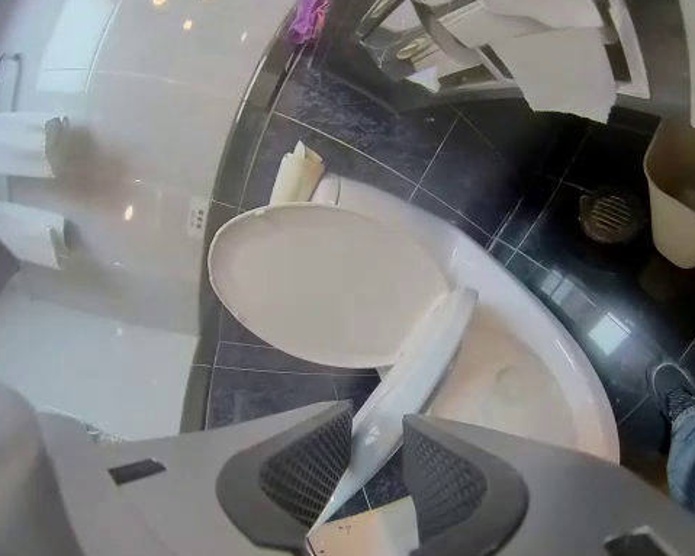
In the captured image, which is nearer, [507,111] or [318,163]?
[318,163]

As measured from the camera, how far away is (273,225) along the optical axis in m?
0.362

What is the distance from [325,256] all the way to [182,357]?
0.581m

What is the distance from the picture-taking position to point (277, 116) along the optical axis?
1.399 ft

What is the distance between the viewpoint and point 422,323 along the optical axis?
17.09 inches

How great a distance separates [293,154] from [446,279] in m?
0.402

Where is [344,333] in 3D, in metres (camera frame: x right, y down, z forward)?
(-0.008, 0.121, 0.473)

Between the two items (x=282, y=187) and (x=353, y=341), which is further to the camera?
(x=353, y=341)

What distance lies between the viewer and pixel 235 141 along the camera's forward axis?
43.3 cm

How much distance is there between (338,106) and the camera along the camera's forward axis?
438 millimetres

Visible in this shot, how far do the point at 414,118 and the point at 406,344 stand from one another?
1.809 feet

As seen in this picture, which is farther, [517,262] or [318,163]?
[517,262]

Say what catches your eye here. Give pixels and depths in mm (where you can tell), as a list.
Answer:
- toilet seat [425,350]
- bowl [552,372]
- lid [325,285]: 421 mm

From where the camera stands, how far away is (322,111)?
0.438 meters

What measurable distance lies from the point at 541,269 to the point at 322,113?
766 mm

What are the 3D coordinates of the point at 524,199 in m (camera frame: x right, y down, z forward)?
(0.638, -0.309, 0.641)

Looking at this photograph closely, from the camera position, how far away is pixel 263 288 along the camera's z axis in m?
0.423

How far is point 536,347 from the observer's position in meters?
0.245
